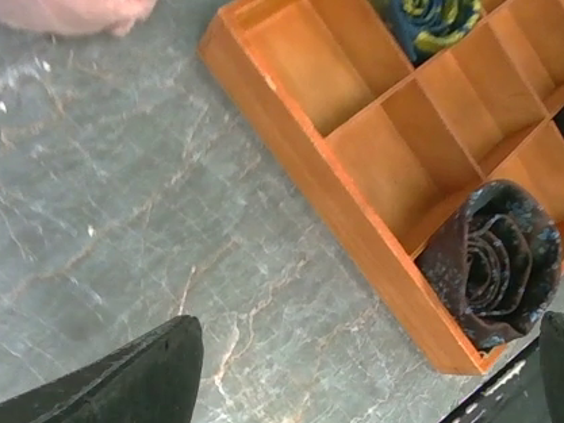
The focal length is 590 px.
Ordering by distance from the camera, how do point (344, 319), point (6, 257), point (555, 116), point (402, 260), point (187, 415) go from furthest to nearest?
point (555, 116), point (344, 319), point (402, 260), point (6, 257), point (187, 415)

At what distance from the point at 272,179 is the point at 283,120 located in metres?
0.04

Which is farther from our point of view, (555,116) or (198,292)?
(555,116)

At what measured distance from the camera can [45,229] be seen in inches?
12.49

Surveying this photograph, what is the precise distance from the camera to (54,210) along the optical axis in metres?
0.32

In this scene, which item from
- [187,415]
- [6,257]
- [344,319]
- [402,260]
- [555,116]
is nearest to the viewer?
[187,415]

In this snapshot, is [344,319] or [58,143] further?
[344,319]

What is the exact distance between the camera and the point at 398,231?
0.39 meters

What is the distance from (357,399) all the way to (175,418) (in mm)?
252

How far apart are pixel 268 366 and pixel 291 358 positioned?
0.01 metres

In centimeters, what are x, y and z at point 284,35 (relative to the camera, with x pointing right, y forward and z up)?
(0.3, 38.8, 11.2)

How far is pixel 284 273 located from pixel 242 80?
0.12m

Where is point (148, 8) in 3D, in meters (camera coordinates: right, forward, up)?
(-0.065, 0.314, 0.101)

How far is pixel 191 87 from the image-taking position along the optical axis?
0.36 metres

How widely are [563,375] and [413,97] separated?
281 millimetres

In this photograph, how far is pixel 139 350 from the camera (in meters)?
0.12

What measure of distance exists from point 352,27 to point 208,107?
10.7 centimetres

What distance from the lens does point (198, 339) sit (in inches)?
5.96

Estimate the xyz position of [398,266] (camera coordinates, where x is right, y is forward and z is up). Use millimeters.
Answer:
(70, 342, -33)

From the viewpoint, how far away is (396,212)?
1.288ft

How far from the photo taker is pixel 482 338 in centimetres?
33.9

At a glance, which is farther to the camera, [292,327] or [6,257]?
[292,327]

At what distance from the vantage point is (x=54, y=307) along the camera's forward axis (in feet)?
1.02
